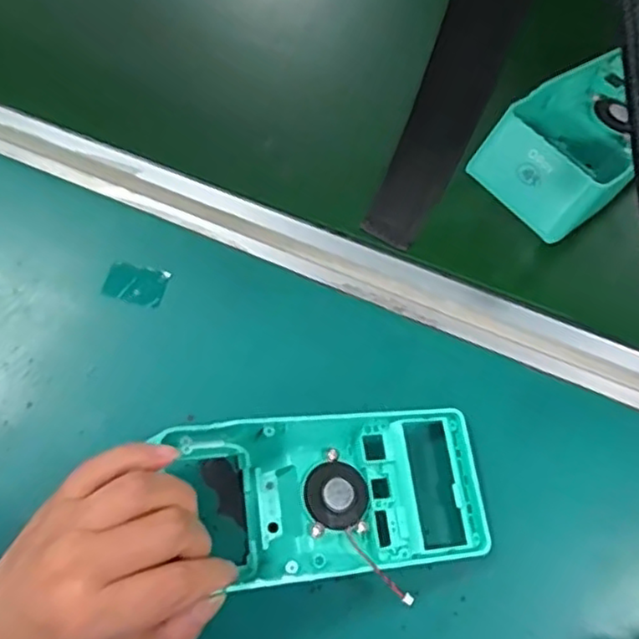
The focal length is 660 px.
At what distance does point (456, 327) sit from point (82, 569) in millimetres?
250

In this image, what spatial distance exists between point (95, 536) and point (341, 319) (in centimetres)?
19.6

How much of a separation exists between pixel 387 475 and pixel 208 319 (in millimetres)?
148

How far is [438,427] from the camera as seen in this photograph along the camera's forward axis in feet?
1.242

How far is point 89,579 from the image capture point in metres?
0.278

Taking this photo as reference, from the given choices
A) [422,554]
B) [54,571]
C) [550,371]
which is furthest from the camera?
[550,371]

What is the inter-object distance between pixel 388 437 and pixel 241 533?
0.317 feet

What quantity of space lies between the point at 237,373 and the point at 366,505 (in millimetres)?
112

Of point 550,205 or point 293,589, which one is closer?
point 293,589

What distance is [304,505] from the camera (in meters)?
0.347

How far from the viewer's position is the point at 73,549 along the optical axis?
0.283 meters

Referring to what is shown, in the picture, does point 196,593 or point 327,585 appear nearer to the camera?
point 196,593

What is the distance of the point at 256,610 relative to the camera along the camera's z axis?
33.9 cm

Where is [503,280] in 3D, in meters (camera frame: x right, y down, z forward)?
(0.120, -0.025, 0.428)

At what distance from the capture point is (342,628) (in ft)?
1.121

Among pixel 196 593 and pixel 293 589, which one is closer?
pixel 196 593

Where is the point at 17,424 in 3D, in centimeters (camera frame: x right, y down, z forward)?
(-17.9, 6.2, 38.8)

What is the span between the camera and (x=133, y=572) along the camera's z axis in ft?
0.930

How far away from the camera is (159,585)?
28.3 cm

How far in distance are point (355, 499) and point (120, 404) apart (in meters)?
0.151

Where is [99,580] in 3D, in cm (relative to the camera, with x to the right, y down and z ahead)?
(-9.3, 11.0, 27.8)

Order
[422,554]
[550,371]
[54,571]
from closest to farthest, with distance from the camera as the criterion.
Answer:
1. [54,571]
2. [422,554]
3. [550,371]

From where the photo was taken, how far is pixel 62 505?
11.78 inches
